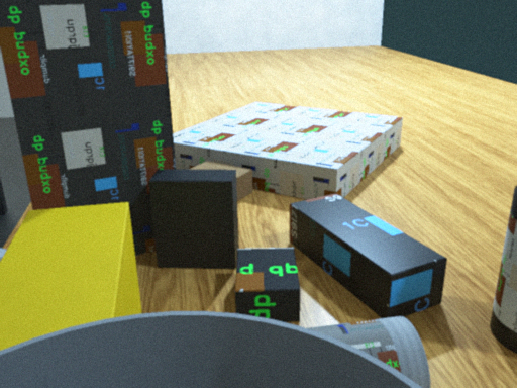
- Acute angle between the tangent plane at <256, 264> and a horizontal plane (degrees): 0 degrees
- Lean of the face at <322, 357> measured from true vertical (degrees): 1 degree
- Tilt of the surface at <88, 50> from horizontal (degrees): 90 degrees
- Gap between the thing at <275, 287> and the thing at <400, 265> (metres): 0.026 meters
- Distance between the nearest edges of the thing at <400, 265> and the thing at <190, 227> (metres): 0.049 meters
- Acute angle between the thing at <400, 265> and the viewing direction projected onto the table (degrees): 26 degrees
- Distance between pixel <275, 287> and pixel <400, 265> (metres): 0.088 meters
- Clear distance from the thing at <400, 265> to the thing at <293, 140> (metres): 0.062 meters
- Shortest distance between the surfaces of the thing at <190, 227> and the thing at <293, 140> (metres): 0.139 meters
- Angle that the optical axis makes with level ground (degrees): 22 degrees
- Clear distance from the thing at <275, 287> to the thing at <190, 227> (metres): 0.013 meters
